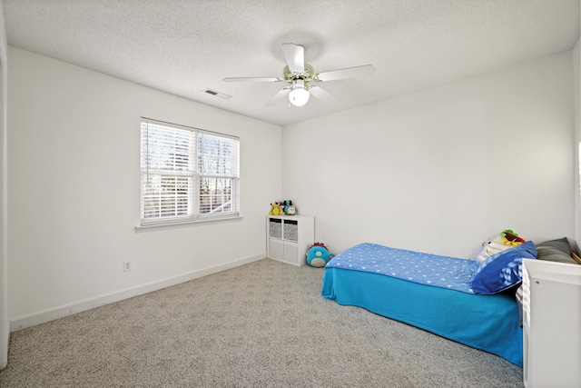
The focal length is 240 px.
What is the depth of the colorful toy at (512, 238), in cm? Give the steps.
Edge pixels: (502, 231), (521, 243)
Physical size ≈ 22.8 cm
Size in pixels = √((521 − 502)² + (243 − 231)²) = 22 px
Depth = focal length × physical size / size in pixels = 240 × 22.8 / 22 = 248.7 cm
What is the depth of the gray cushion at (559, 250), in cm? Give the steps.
Edge pixels: (536, 250), (573, 250)
Physical size ≈ 30.4 cm
Size in pixels = 573 − 536 = 37 px
Depth = focal length × physical size / size in pixels = 240 × 30.4 / 37 = 197.2 cm
